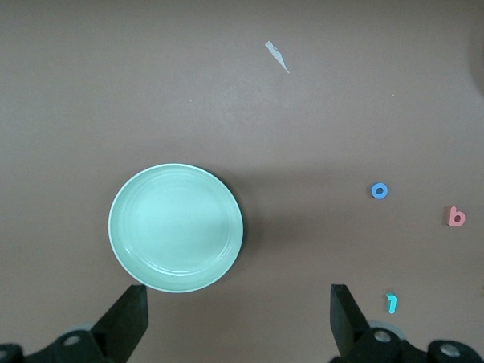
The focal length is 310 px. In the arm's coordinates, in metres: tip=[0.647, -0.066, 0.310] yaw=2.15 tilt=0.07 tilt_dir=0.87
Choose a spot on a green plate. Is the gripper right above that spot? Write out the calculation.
Green plate: at (175, 220)
Spot straight below the gripper: (248, 181)
Gap right in the image ≈ -0.114 m
Gap up in the image ≈ -0.058 m
Image right, in the arm's axes = (cos(yaw), sin(yaw)) = (cos(2.15), sin(2.15)) = (-0.547, 0.837)
Image up, in the arm's axes = (-sin(yaw), cos(yaw)) = (-0.837, -0.547)
Move = gap right * image right + gap up * image up = -0.114 * (-0.547, 0.837) + (-0.058) * (-0.837, -0.547) = (0.111, -0.064) m
New position = tip + move = (0.647, -0.066) + (0.111, -0.064) = (0.758, -0.130) m
Length of the move = sqrt(0.111^2 + (-0.064)^2) = 0.128 m
Lined up (within 0.02 m)? 0.128 >= 0.02, so no
